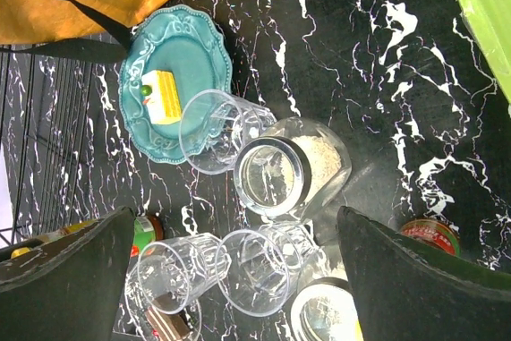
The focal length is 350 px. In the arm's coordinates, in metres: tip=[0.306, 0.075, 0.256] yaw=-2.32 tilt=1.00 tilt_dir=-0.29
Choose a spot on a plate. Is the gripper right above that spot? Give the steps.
Plate: at (178, 41)
Going straight down, the gripper lands at: (378, 185)
Error right in the picture ≈ -0.249 m
Error up in the picture ≈ 0.187 m
Picture right, in the arm's axes = (cos(yaw), sin(yaw)) = (cos(-2.32), sin(-2.32)) = (-0.681, -0.732)
Picture up, in the arm's axes = (-sin(yaw), cos(yaw)) = (0.732, -0.681)
Move = error right × picture right + error up × picture up = -0.249 × (-0.681, -0.732) + 0.187 × (0.732, -0.681) = (0.306, 0.055) m
Target = tip + move = (0.306, 0.075) + (0.306, 0.055) = (0.612, 0.130) m
Distance to move = √(0.306² + 0.055²) = 0.311 m
Lined up (within 0.02 m)? 0.311 ≥ 0.02, so no
